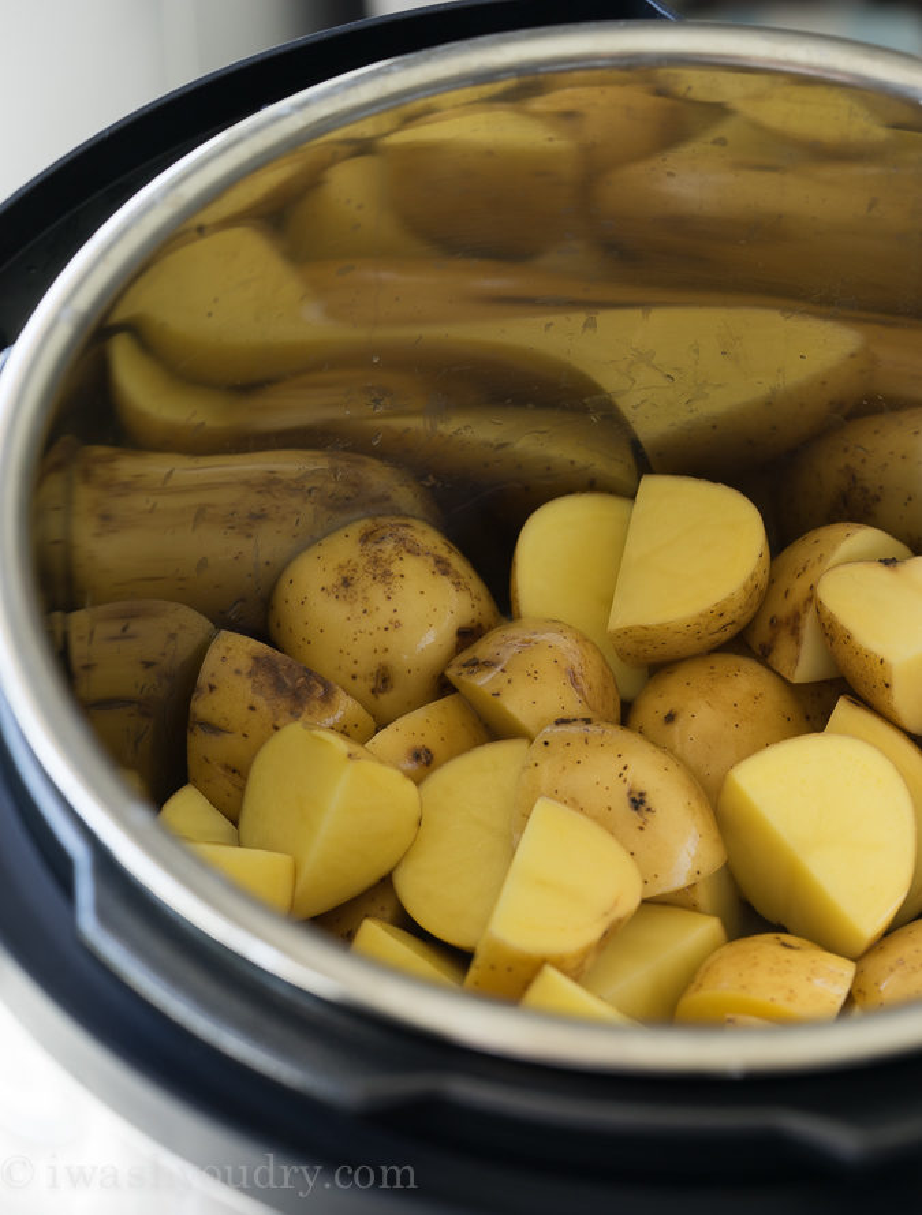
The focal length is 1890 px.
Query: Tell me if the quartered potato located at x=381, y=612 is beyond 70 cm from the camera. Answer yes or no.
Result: no
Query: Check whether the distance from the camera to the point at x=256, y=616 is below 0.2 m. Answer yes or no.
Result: no
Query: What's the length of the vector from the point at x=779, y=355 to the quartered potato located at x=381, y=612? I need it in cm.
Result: 11.6 cm
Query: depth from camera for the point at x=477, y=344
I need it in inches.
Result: 17.8 in
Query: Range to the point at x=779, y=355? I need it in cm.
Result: 45.8 cm
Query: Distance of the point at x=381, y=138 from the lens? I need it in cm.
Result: 40.4 cm
